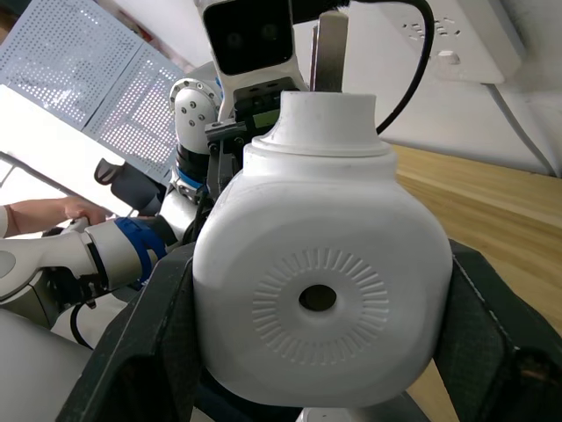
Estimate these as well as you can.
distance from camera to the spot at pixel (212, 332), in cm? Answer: 7.6
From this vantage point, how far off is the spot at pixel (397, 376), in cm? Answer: 8.0
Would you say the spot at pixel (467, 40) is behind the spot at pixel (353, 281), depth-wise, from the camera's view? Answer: Yes.
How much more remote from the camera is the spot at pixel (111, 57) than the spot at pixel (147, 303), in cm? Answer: 105.8
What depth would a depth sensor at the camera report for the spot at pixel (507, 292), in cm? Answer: 6.7
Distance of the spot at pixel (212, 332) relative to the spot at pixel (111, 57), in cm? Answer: 129.5
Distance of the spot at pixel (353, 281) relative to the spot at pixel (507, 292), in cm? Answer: 3.0
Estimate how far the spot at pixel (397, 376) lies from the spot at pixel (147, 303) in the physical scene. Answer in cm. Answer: 5.8
